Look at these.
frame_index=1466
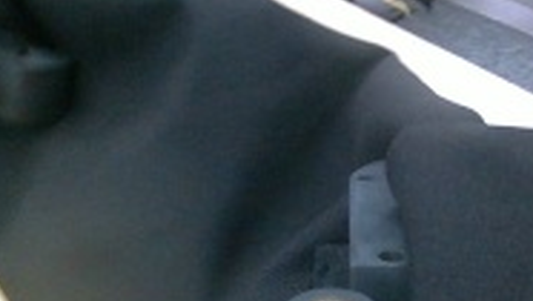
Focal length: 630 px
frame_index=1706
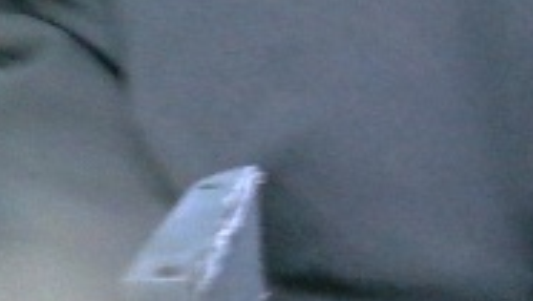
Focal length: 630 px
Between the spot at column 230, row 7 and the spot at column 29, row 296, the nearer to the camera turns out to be the spot at column 29, row 296.
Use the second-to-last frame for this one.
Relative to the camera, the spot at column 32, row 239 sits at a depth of 16 cm.
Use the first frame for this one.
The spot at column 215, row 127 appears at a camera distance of 14 cm.
